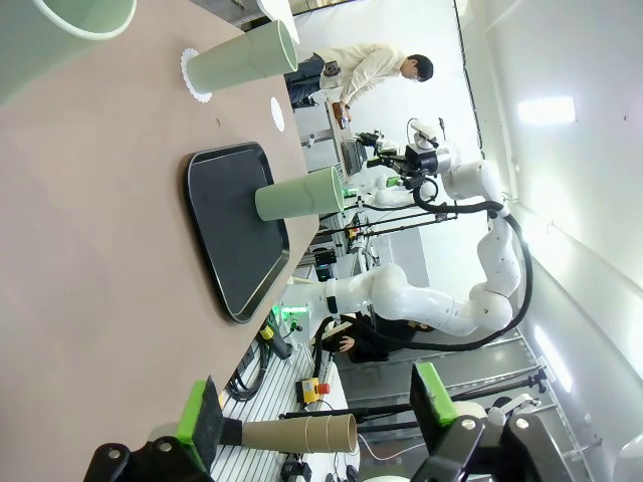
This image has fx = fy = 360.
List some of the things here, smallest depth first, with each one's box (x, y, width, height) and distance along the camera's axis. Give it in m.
light green cup: [187, 21, 110, 72]; 0.462 m
black tray: [185, 143, 104, 180]; 0.600 m
light green cup: [255, 167, 89, 54]; 0.640 m

